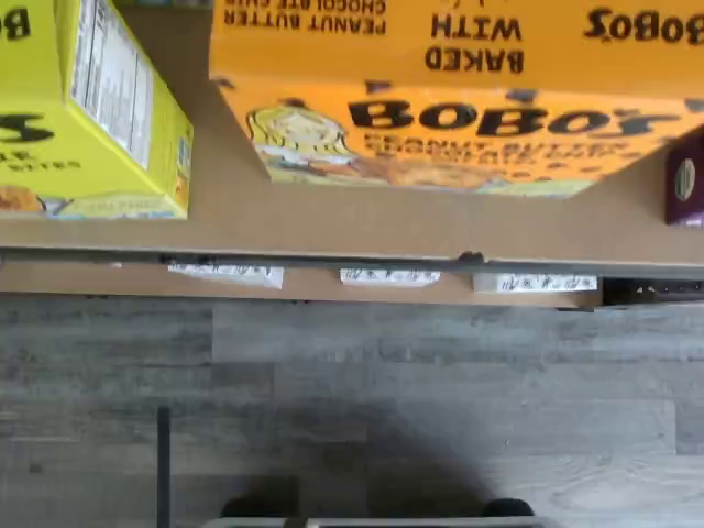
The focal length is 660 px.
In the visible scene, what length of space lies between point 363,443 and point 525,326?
0.317 metres

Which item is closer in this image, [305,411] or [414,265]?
[414,265]

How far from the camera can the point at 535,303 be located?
3.238 feet

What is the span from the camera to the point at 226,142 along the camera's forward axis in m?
0.345

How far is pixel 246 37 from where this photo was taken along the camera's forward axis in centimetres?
19.6

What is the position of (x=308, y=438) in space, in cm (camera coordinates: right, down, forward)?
(-8.3, 25.5, 104.5)

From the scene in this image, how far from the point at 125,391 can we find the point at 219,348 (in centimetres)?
15.9

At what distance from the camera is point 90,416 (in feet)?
3.434

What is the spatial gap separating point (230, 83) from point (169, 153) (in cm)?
11.3

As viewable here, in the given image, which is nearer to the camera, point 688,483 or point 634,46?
point 634,46

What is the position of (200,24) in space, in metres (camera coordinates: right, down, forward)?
(-0.084, -0.131, 0.348)

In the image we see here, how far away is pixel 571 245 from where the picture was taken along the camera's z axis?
342 mm

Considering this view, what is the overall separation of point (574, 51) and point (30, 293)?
1.048 metres

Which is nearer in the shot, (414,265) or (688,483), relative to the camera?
(414,265)

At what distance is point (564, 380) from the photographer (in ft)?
3.449

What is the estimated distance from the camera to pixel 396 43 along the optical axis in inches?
7.74

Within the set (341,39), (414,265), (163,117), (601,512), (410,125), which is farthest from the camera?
(601,512)

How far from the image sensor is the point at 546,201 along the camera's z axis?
0.343 m

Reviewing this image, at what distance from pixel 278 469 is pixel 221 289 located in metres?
0.297

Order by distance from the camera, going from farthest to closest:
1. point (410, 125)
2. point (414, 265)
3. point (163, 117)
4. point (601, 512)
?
point (601, 512) > point (414, 265) > point (163, 117) > point (410, 125)

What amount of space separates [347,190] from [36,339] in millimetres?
885

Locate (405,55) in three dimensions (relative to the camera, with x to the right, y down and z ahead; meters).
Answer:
(0.013, -0.065, 0.197)

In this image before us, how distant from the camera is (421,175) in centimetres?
30.6
